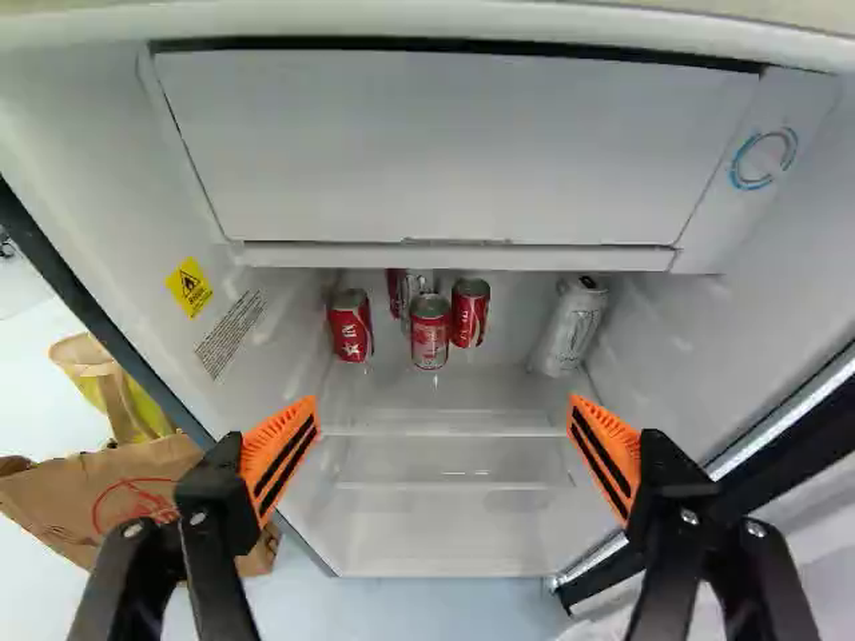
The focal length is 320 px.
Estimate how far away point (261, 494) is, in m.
0.127
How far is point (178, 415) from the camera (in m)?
0.235
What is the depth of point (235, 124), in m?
0.174
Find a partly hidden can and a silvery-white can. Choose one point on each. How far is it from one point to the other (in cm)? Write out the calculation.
Partly hidden can: at (397, 291), depth ≈ 48.6 cm
Silvery-white can: at (573, 325), depth ≈ 40.4 cm
Gap in the image plane ≈ 24.0 cm
Depth gap = 48.6 - 40.4 = 8.2 cm
Straight-line distance = sqrt(gap in the image plane^2 + depth gap^2) = sqrt(24.0^2 + 8.2^2) = 25.4 cm
